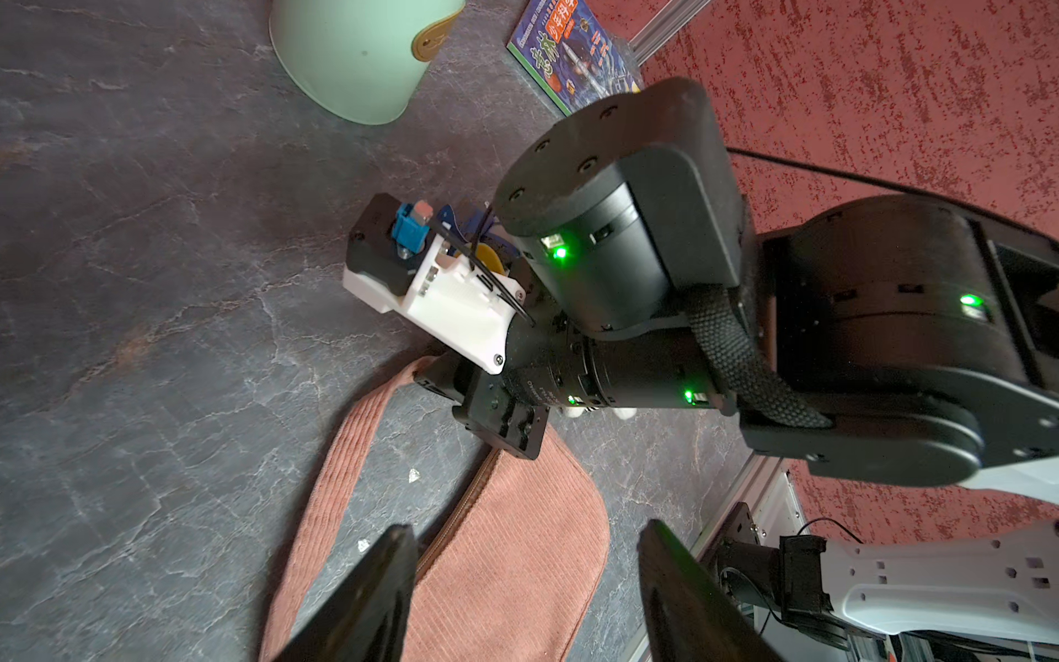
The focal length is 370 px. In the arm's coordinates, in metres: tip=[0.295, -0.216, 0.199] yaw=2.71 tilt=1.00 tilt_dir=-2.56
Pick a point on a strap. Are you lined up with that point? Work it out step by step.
Strap: pixel (332, 490)
Going straight down, the gripper lands at: (346, 497)
Error right in the picture ≈ -0.008 m
Error up in the picture ≈ 0.004 m
Picture right, in the arm's axes = (cos(yaw), sin(yaw)) = (cos(2.71), sin(2.71)) = (-0.908, 0.418)
Picture up, in the arm's axes = (-sin(yaw), cos(yaw)) = (-0.418, -0.908)
Move = error right × picture right + error up × picture up = -0.008 × (-0.908, 0.418) + 0.004 × (-0.418, -0.908) = (0.006, -0.007) m
New position = tip + move = (0.295, -0.216) + (0.006, -0.007) = (0.301, -0.223) m
Length of the move = √(0.006² + (-0.007)²) = 0.009 m
Lined up (within 0.02 m)? 0.009 < 0.02, so yes
